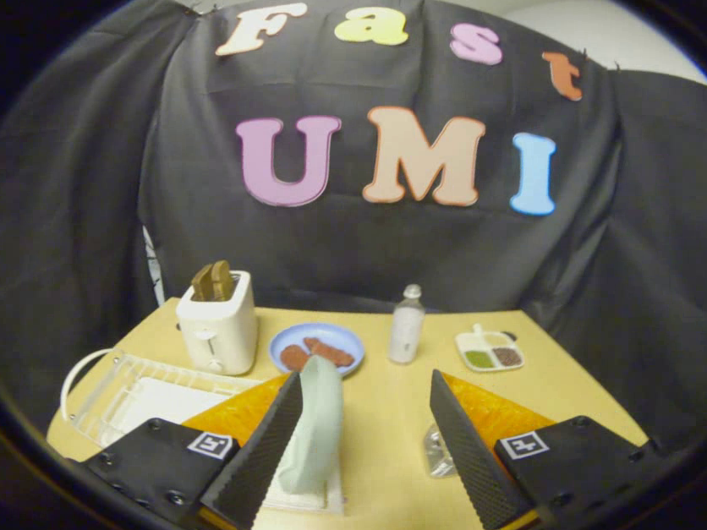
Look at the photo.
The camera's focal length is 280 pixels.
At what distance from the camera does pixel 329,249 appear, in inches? 32.3 in
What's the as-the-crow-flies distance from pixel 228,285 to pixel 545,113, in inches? 42.5 in
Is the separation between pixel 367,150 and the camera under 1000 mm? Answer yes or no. Yes
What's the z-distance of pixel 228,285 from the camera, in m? 0.509 m
